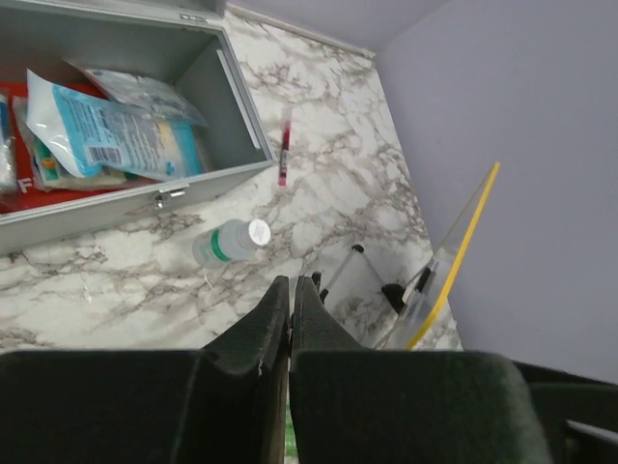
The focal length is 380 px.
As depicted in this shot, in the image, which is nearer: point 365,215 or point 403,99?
point 365,215

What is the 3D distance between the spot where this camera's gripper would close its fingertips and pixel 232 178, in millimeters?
266

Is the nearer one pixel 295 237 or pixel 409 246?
pixel 295 237

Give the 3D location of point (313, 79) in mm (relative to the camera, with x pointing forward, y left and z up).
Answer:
(700, -2, 291)

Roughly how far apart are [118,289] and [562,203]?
766 mm

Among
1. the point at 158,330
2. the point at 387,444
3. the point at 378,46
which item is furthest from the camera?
the point at 378,46

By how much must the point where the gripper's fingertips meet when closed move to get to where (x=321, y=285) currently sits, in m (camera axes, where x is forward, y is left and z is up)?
(0.431, -0.020, -0.056)

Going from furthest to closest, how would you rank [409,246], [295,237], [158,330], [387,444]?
1. [409,246]
2. [295,237]
3. [158,330]
4. [387,444]

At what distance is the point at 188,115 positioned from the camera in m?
0.429

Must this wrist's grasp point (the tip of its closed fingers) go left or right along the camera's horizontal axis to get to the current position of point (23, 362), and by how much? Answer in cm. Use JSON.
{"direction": "left", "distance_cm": 1.9}

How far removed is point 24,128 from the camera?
0.324 meters

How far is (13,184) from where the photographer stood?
0.299 m

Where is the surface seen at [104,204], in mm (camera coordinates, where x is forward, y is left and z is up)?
(284, 157, 24)

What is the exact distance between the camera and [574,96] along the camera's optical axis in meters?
0.684

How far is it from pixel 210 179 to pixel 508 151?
659 millimetres

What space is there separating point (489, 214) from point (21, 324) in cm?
80.7

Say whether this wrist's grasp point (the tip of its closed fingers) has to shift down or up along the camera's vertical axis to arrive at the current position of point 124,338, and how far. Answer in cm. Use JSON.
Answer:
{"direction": "down", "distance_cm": 8.1}

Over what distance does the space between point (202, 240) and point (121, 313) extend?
11.3 centimetres

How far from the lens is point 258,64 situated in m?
0.605

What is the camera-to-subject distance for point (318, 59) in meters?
0.730

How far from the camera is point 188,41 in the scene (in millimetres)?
396

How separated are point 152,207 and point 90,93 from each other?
136mm

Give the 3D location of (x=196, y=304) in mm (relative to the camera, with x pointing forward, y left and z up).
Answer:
(431, 132, -78)

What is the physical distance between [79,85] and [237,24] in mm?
304

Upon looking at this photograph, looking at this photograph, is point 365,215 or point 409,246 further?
point 409,246

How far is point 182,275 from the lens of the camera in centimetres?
42.8

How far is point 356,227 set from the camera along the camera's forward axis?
0.682 meters
